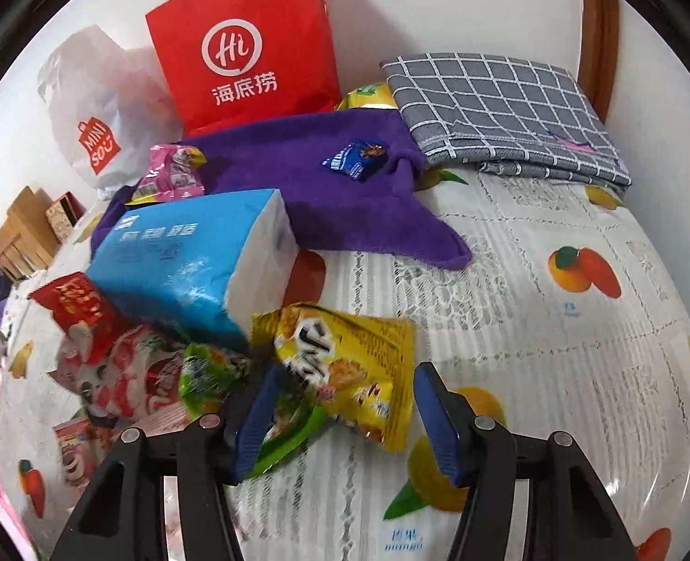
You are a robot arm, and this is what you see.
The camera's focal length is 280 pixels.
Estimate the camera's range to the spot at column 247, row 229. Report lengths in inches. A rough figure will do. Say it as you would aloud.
Five inches

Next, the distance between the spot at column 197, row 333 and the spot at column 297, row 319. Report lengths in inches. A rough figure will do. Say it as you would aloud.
Three inches

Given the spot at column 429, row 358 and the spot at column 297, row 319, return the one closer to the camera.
The spot at column 297, row 319

